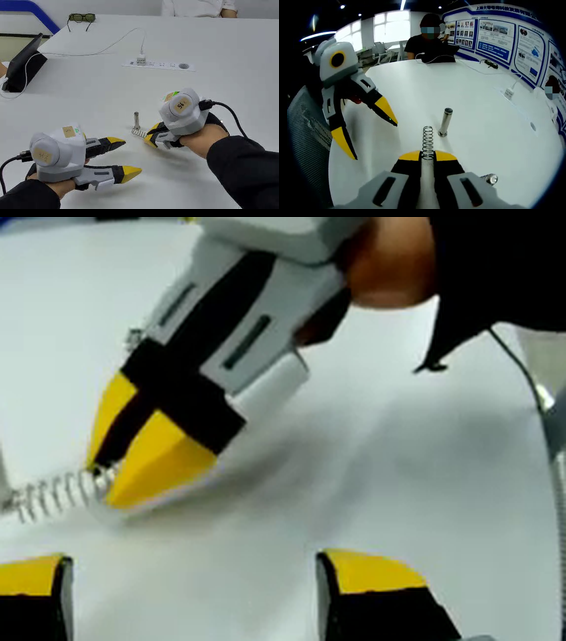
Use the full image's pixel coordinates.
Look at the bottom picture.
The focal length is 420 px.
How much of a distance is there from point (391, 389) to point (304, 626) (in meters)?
0.232

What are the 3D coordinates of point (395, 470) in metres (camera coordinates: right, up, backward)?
(0.068, -0.026, -0.246)

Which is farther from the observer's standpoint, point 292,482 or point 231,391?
point 292,482

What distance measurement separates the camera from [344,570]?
0.099 m

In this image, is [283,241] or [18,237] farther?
[18,237]

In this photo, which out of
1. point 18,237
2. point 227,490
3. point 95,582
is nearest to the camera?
point 95,582

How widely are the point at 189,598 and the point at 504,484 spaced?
0.669 ft

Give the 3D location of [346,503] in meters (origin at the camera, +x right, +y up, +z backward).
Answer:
(0.034, -0.039, -0.215)

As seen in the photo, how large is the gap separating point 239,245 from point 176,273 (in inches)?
17.99

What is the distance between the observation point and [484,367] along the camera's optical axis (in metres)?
0.423

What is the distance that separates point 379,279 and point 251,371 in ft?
0.238

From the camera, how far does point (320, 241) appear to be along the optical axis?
0.140 m

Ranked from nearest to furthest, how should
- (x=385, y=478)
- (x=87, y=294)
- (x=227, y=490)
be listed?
(x=227, y=490) → (x=385, y=478) → (x=87, y=294)

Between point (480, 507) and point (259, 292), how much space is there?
17.3 centimetres

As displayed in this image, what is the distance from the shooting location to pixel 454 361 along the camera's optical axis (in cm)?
42.2

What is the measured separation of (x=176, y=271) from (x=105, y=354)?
1.089 ft

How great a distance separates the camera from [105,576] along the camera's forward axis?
0.150 meters

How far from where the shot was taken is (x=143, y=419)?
179 millimetres

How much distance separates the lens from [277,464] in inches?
9.23

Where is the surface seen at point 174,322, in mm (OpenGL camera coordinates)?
(-48, 47, -177)

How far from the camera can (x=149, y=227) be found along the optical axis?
1.042m

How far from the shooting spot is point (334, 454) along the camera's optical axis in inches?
9.85

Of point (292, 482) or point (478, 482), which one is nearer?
point (292, 482)
